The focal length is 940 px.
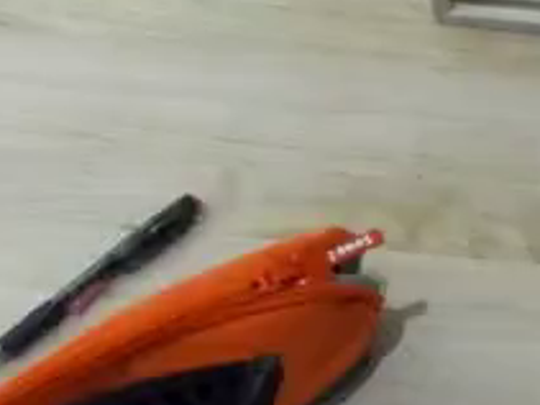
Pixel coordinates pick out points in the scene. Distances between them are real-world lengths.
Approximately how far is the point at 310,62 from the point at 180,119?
0.086 m

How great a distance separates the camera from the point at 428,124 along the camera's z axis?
559 millimetres

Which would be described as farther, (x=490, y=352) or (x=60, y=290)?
(x=60, y=290)

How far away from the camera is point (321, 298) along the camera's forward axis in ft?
1.395

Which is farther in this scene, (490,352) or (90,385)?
(490,352)

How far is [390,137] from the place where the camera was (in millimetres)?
559

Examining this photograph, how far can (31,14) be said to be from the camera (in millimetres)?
667

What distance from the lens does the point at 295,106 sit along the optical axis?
58.5 centimetres

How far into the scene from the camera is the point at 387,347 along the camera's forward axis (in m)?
0.489

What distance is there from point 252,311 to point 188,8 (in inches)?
11.24

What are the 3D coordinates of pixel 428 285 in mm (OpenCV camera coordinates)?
(85, 45, 502)

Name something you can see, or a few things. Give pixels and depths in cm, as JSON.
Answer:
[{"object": "bag", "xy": [162, 344], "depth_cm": 42.0}]

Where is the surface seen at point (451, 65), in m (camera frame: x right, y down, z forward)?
(0.112, -0.085, 0.578)

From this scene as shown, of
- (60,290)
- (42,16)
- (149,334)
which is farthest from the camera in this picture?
(42,16)

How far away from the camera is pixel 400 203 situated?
0.533 metres

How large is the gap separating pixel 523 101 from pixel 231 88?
0.179 meters

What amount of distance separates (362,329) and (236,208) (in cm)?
12.8

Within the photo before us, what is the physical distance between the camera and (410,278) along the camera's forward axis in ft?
1.663
